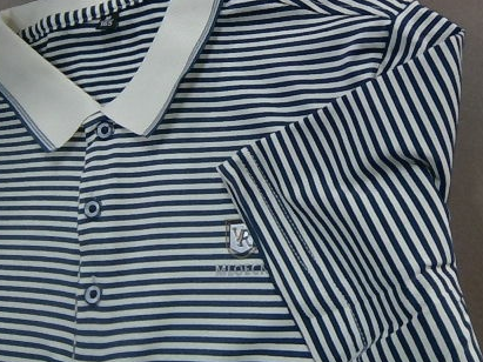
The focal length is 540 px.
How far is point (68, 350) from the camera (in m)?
0.314
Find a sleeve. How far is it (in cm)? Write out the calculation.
Location: (339, 194)
Edges: (242, 215), (446, 197)
Size in pixels = sqrt((446 - 242)^2 + (215 - 197)^2) = 205 px
Real size ≈ 11.2 cm
Depth = focal length * real size / size in pixels = 540 * 11.2 / 205 = 29.5 cm
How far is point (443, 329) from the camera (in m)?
0.237
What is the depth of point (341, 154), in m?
0.293
